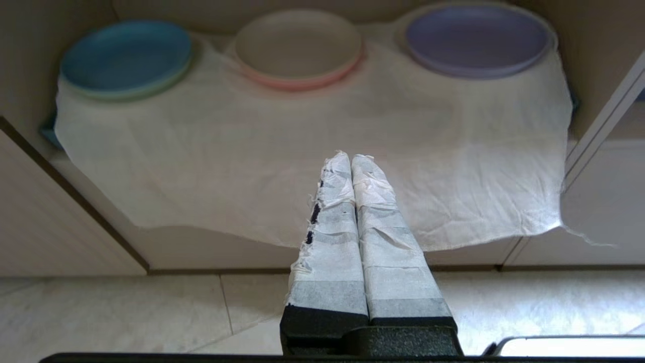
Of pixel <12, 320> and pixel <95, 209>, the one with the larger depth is pixel <12, 320>.
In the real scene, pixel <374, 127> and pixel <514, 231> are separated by 26 centimetres, point to point.
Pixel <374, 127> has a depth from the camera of 45 centimetres.
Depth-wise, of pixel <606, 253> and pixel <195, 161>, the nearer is pixel <195, 161>.
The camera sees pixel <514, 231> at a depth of 48 centimetres.
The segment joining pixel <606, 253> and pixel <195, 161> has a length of 84 centimetres.
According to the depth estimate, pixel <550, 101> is 44 centimetres from the camera.
